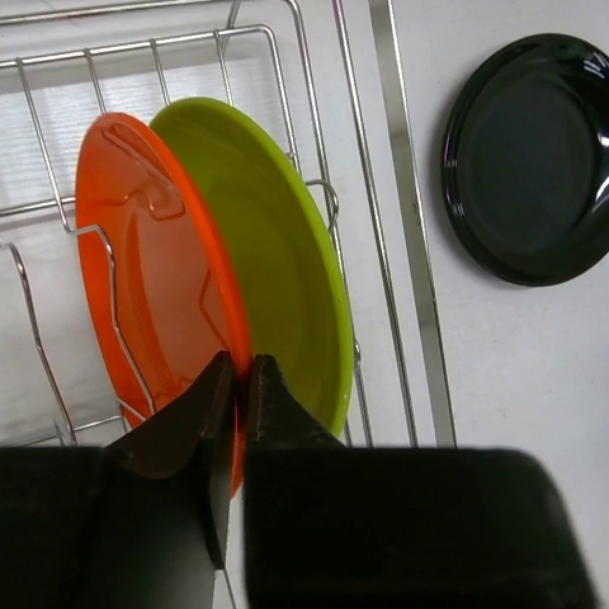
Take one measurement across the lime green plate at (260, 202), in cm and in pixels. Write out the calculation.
Physical size ≈ 11.4 cm
Edges: (202, 98), (346, 412)
Apparent size = √((346 - 202)² + (412 - 98)²) = 345 px
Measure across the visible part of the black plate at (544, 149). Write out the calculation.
Physical size ≈ 14.9 cm
Edges: (543, 34), (543, 284)
Apparent size = 284 - 34 = 250 px
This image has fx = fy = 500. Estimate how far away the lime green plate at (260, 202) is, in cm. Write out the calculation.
Distance from the camera = focal length × physical size / apparent size = 500 × 11.4 / 345 = 16.5 cm
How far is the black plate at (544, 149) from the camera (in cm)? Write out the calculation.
Distance from the camera = focal length × physical size / apparent size = 500 × 14.9 / 250 = 29.8 cm
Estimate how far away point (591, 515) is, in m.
0.382
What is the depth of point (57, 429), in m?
0.267
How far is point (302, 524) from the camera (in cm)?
3.1
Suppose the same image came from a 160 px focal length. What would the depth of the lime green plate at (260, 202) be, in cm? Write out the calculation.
Distance from the camera = focal length × physical size / apparent size = 160 × 11.4 / 345 = 5.3 cm
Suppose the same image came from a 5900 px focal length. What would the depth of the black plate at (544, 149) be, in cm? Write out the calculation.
Distance from the camera = focal length × physical size / apparent size = 5900 × 14.9 / 250 = 351.6 cm
